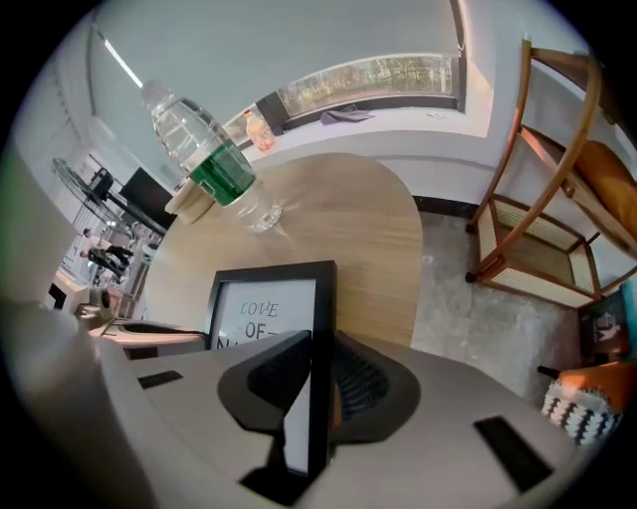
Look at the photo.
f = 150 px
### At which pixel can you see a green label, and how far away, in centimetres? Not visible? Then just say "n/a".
(211,164), 12 cm

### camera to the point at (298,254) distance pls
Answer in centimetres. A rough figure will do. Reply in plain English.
Roughly 17 cm.

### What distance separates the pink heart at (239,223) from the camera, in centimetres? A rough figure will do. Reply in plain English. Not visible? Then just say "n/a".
n/a

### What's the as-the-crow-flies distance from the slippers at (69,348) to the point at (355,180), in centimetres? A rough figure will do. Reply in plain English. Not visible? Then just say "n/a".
n/a

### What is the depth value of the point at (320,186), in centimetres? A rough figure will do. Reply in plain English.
Looks like 22 cm.

